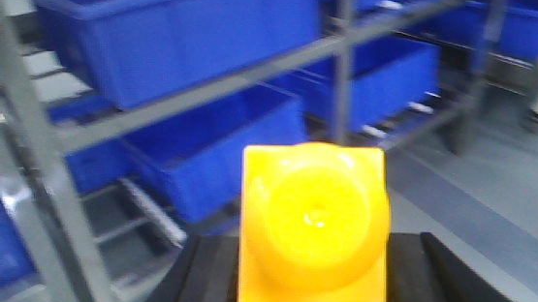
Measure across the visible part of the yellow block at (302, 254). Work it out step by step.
Physical size ≈ 2.9 cm
Edge pixels: (240, 252), (385, 258)
Apparent size = sqrt((385 - 240)^2 + (258 - 252)^2) = 145 px
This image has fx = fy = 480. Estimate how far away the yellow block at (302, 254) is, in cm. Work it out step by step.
Depth = focal length * physical size / apparent size = 480 * 2.9 / 145 = 9.6 cm
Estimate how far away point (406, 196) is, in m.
1.65
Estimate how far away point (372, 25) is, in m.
1.14
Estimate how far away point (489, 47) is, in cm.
162.0
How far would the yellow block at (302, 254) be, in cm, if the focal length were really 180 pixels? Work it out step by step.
Depth = focal length * physical size / apparent size = 180 * 2.9 / 145 = 3.6 cm
